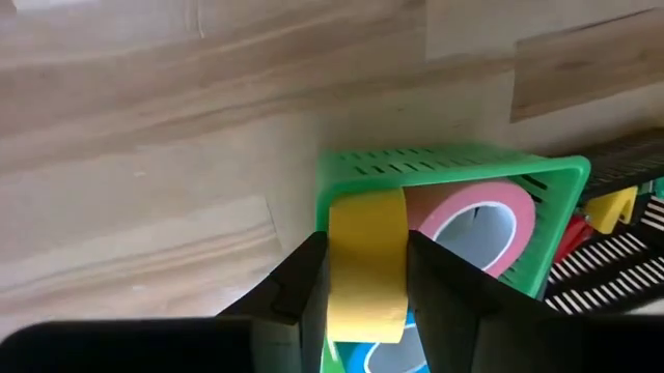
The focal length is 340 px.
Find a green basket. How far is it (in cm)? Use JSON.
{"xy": [492, 164], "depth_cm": 12.3}
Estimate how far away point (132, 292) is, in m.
0.166
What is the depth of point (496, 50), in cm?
15.9
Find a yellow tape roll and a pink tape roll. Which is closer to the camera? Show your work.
Yellow tape roll: at (367, 302), depth ~ 9.7 cm
Pink tape roll: at (492, 217), depth ~ 14.7 cm
Comparison: 9.7 < 14.7
Answer: yellow tape roll
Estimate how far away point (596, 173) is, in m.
0.167
